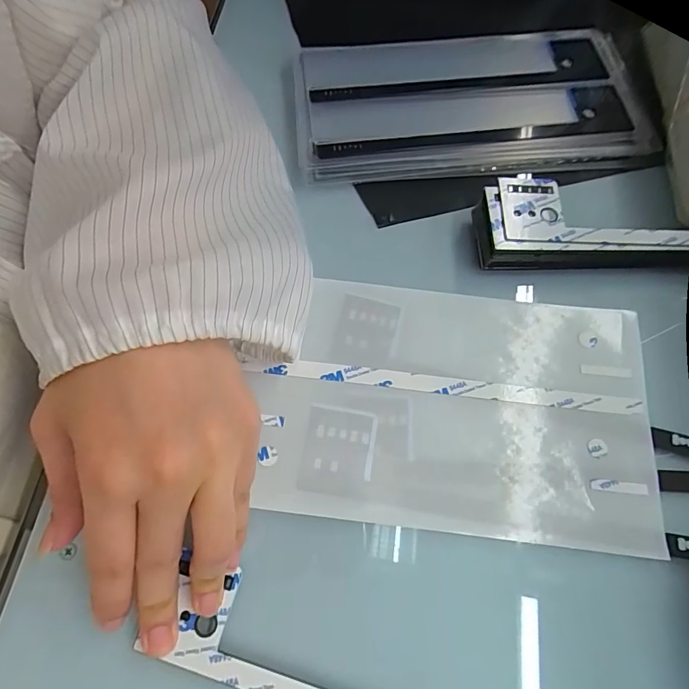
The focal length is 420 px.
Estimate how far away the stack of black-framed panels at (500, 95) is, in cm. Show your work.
Edge pixels: (296, 116), (641, 100)
True span ≈ 24.8 cm
Span in the image = √((641 - 296)² + (116 - 100)²) = 345 px
Distance from the camera = focal length · true span / span in the image = 420 · 24.8 / 345 = 30.2 cm
